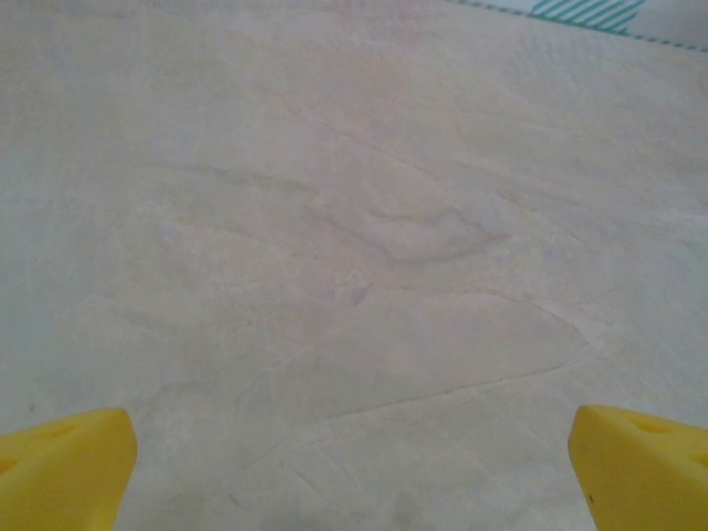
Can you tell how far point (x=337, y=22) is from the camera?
306 millimeters.
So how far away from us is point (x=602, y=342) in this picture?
188 millimeters.
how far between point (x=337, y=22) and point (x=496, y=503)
306 millimeters.
